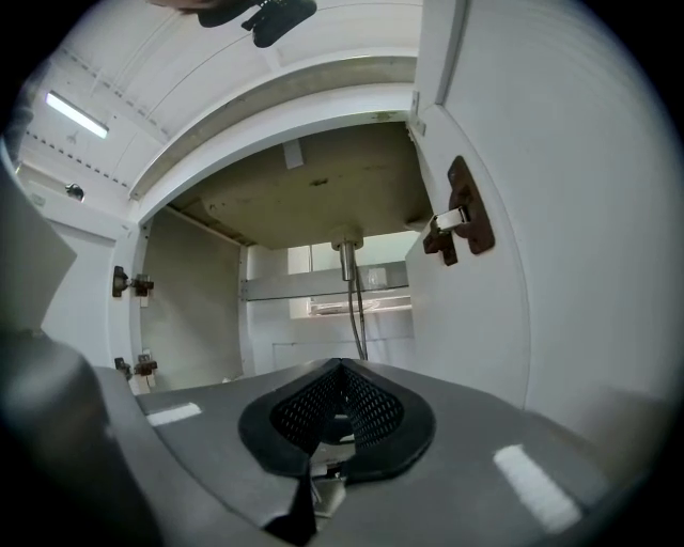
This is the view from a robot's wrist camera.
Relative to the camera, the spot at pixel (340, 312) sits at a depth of 54.6 centimeters.
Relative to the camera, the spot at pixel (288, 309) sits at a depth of 58.1 centimeters.
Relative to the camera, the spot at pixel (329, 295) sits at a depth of 54.3 centimeters.
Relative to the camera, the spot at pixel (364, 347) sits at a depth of 44.4 centimeters.
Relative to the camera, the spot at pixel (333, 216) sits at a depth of 30.9 centimeters.
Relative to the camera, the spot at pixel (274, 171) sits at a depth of 19.4 centimeters.
